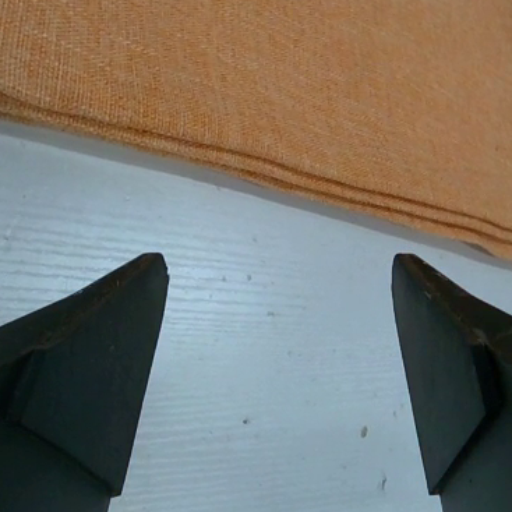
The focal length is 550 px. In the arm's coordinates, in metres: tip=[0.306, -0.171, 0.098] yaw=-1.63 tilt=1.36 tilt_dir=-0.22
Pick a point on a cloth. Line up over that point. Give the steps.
Cloth: pixel (314, 31)
Spot straight below the gripper: (149, 324)
Offset right in the picture: about 0.075 m
Offset up in the picture: about 0.179 m
Picture right, in the arm's axes = (cos(yaw), sin(yaw)) = (cos(-1.63), sin(-1.63)) = (-0.059, -0.998)
Picture up, in the arm's axes = (-sin(yaw), cos(yaw)) = (0.998, -0.059)
Move = offset right * picture right + offset up * picture up = 0.075 * (-0.059, -0.998) + 0.179 * (0.998, -0.059) = (0.174, -0.085) m
Target = tip + move = (0.306, -0.171) + (0.174, -0.085) = (0.480, -0.256) m
Distance to move = sqrt(0.174^2 + (-0.085)^2) = 0.194 m
Lined up already (within 0.02 m)? 0.194 >= 0.02, so no
